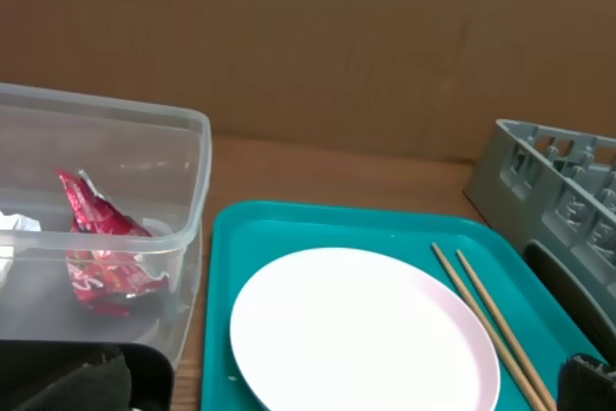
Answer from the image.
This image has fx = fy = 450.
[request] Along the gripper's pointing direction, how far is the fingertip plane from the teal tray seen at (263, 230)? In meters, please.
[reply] Around 0.301m forward.
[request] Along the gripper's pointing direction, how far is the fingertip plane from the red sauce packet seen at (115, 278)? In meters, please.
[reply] Around 0.117m forward.
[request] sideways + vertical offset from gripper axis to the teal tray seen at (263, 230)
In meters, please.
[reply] It's 0.077m left and 0.128m down in the gripper's frame.
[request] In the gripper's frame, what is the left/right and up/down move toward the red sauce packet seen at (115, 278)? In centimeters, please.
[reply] You'd move 11.5cm left and 5.7cm down.
